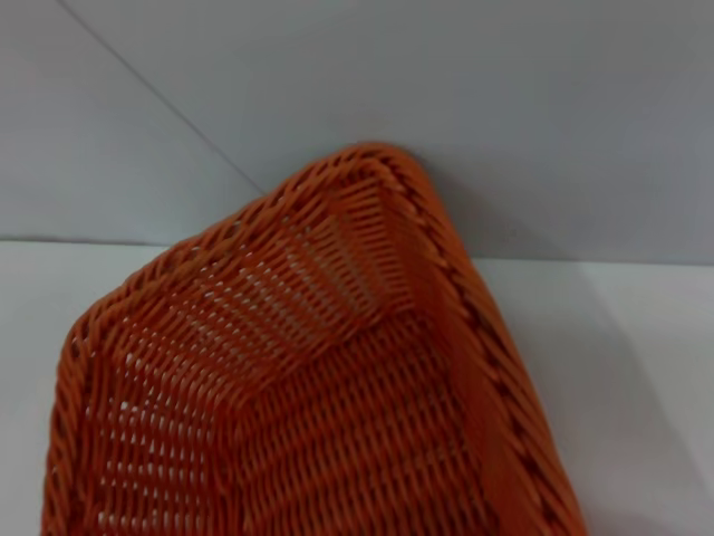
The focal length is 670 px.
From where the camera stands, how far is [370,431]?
346 millimetres

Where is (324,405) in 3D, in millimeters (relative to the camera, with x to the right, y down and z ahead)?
(-22, 74, 369)

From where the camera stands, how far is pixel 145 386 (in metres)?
0.358

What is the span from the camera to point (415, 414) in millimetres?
338

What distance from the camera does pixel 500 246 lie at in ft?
1.160

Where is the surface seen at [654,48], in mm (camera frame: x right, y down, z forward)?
(90, -68, 211)

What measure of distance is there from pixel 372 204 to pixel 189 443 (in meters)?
0.168

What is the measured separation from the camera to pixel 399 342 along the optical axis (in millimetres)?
366

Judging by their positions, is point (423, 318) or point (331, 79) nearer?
point (331, 79)

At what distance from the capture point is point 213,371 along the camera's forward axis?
14.99 inches

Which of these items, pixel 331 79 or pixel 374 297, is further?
pixel 374 297

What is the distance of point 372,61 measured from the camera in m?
0.249

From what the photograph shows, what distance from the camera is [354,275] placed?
1.169 ft

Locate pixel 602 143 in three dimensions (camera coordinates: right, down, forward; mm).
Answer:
(91, -48, 258)

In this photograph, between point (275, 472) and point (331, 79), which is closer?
point (331, 79)

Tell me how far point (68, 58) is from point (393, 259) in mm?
175

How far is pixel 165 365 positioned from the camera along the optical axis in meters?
0.364

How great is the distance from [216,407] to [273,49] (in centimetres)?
21.4

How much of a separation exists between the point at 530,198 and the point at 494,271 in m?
0.075

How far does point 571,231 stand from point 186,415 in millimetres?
225

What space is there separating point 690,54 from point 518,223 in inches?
5.07
